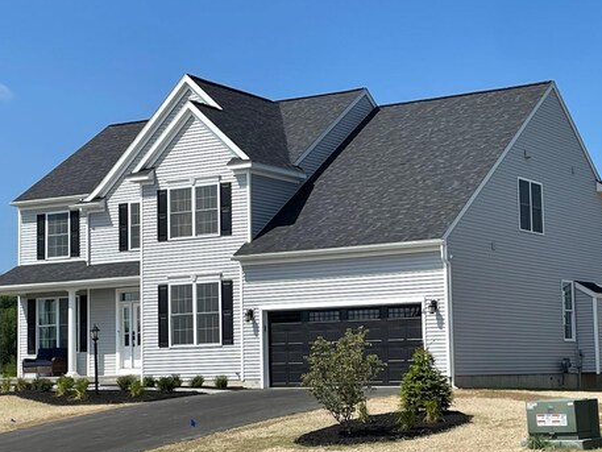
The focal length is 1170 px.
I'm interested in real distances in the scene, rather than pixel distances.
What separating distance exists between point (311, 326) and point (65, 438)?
377 inches

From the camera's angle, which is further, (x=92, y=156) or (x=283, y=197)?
(x=92, y=156)

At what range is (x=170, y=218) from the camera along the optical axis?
1444 inches

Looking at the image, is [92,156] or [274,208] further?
[92,156]

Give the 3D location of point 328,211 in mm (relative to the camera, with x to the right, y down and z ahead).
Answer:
(827, -433, 35042)

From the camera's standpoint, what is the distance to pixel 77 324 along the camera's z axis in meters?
40.0

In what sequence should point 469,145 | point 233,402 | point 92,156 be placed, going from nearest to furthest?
1. point 233,402
2. point 469,145
3. point 92,156

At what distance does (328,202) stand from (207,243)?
3911 mm

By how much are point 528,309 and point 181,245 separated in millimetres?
10801

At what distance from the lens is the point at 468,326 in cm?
3209

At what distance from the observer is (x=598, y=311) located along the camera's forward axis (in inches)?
1483

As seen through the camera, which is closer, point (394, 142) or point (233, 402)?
point (233, 402)

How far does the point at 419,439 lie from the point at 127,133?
26416 millimetres

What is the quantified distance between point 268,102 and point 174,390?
11831mm

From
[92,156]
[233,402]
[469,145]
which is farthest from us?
[92,156]

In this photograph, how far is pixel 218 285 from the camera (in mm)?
35452

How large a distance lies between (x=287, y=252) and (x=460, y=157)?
611 centimetres

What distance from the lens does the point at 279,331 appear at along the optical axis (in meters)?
34.3

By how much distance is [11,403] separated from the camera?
1296 inches

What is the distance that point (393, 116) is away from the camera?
131 ft

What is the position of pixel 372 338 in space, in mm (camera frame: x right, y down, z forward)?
(1971, 3102, 32409)

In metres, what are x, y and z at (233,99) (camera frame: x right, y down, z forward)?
(-2.25, -4.24, 39.41)

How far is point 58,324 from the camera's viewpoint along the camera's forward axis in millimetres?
40914
